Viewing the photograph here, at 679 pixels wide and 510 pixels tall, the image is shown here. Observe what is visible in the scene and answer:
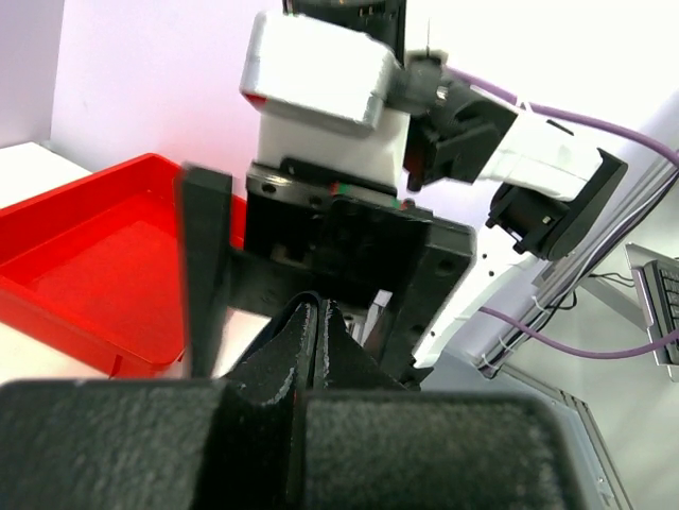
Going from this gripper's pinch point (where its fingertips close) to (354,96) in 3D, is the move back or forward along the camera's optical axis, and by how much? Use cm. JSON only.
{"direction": "back", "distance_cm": 2.5}

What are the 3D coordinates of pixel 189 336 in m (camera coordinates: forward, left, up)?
(0.175, 0.063, -0.033)

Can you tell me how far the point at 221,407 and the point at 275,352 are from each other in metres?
0.058

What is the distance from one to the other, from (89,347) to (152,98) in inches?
19.76

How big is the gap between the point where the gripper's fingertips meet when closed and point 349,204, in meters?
0.043

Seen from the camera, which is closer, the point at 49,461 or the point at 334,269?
the point at 49,461

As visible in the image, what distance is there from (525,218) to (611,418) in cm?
79.1

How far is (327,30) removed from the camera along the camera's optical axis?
11.9 centimetres

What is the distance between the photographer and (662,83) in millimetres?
624

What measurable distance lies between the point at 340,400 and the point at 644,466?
1269 millimetres

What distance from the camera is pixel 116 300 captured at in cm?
58.0

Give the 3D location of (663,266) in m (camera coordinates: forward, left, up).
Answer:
(0.588, -0.466, -0.012)

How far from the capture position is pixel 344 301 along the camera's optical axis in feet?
0.705

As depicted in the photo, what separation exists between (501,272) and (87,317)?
20.44 inches

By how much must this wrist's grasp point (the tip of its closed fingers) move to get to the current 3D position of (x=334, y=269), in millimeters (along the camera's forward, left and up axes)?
(45, -4, 12)

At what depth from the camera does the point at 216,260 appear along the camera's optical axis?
0.168m

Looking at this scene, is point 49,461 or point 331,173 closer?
point 49,461

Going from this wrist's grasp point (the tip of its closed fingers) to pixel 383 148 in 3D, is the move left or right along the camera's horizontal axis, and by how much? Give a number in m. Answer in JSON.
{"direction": "right", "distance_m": 0.024}

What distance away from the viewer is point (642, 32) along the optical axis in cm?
60.2

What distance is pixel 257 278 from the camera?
209 mm

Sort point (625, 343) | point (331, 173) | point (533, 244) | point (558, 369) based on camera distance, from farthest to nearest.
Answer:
point (558, 369)
point (625, 343)
point (533, 244)
point (331, 173)

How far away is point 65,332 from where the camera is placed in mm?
461

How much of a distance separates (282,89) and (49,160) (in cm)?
84.1

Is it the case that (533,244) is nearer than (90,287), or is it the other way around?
(533,244)

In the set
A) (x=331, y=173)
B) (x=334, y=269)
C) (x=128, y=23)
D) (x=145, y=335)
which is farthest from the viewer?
(x=128, y=23)

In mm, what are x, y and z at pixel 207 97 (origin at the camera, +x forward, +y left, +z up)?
(748, 236, 290)

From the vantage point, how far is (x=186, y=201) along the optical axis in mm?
156
